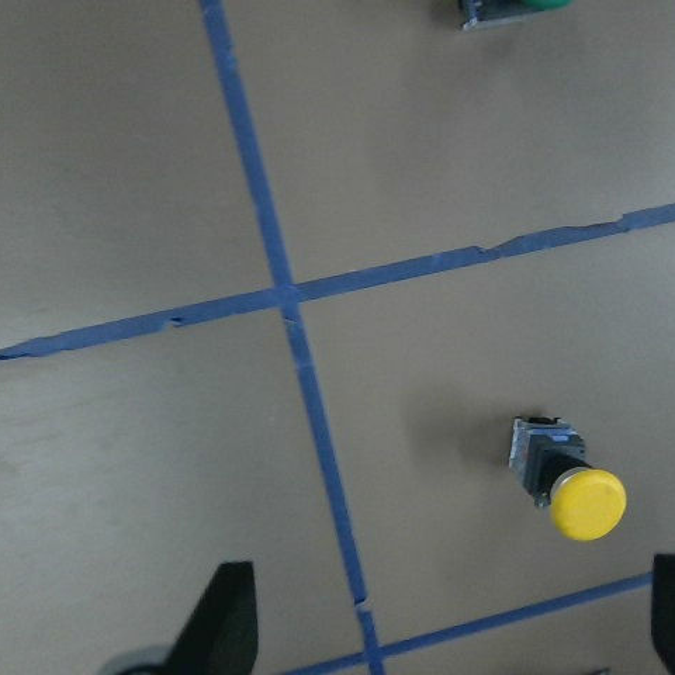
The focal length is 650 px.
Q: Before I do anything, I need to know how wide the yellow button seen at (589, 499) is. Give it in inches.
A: 1.5 in
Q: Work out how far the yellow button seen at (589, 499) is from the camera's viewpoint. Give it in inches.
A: 12.5 in
